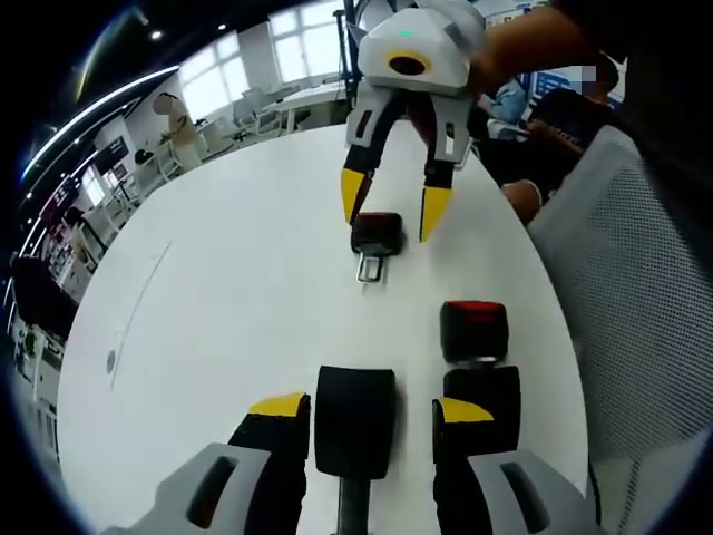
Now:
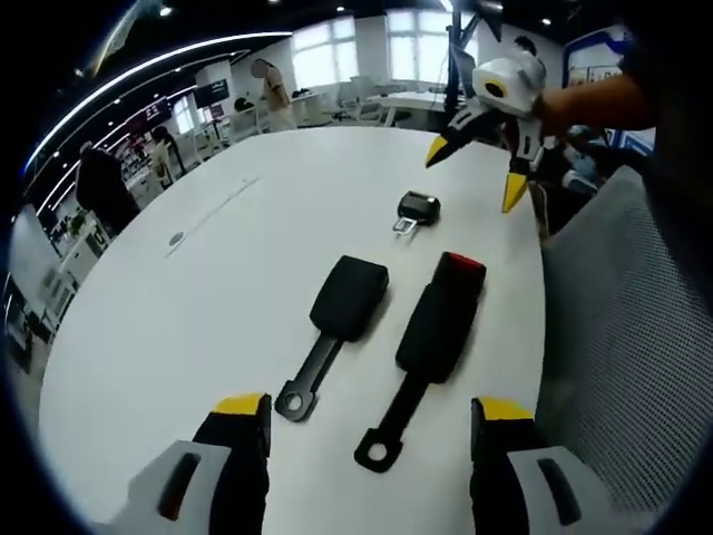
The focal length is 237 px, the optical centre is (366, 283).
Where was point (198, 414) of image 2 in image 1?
out of view
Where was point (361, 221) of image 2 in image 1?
[311, 281]
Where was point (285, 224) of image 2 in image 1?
[217, 317]
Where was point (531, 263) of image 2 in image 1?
[530, 260]
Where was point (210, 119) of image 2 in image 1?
[115, 183]
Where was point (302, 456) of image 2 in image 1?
out of view
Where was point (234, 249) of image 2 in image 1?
[173, 371]
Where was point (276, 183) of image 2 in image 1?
[188, 252]
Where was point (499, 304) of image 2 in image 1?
[521, 335]
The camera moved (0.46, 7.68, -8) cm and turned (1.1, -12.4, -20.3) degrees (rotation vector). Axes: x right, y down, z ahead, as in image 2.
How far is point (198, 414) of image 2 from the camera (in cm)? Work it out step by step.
Match in image 1: out of view, so can't triangulate
Depth: about 15.9 cm
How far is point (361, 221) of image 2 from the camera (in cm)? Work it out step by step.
Match in image 1: (311, 281)
Lens distortion: small
Without the rotation = (311, 281) rotated by (-1.1, 12.4, 20.3) degrees = (365, 276)
Parallax in y = 276 - 221 = 55 px
Pixels from centre = 276 - 283 = -7 px
Depth = (focal length * move down - pixels from centre * move ahead) / parallax = (237 * 7.68 - (-7) * (-8)) / 55 = (1820.16 - 56) / 55 = 1764.16 / 55 = 32.1 cm
